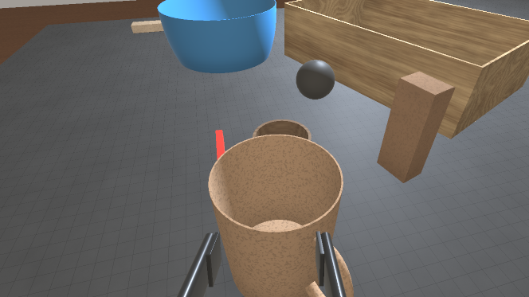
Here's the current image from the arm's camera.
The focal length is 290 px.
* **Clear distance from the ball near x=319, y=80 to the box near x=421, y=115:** 15.0 centimeters
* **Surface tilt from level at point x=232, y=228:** 89 degrees
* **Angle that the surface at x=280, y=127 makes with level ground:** 90 degrees
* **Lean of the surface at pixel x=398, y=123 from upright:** 0 degrees
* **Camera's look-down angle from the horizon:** 40 degrees
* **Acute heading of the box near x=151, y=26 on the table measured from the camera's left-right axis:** 11 degrees
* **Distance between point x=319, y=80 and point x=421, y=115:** 20.1 centimeters
